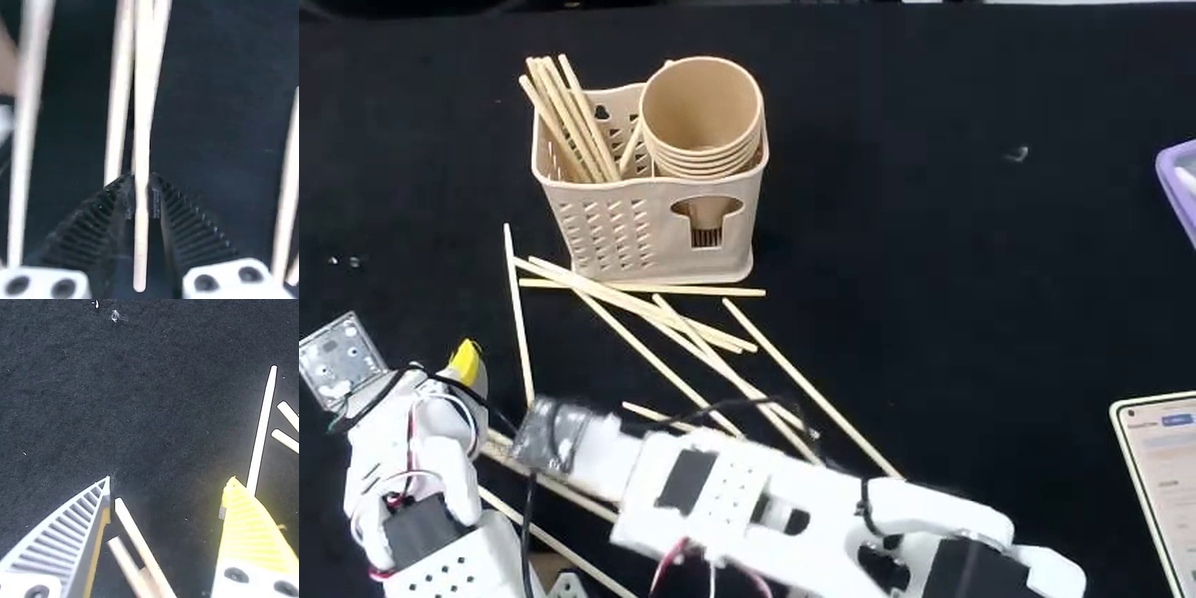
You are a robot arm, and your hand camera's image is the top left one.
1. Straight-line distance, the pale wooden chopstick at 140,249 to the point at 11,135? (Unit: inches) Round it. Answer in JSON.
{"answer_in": 3}
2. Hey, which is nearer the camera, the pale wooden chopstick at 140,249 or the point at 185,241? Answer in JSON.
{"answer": "point at 185,241"}
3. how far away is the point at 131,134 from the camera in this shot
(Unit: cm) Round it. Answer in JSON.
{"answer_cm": 12}
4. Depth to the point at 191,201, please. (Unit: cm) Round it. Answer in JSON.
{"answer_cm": 11}
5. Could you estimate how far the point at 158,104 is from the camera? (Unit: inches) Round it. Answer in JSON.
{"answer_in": 5}
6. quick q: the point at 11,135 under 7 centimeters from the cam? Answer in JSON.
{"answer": false}
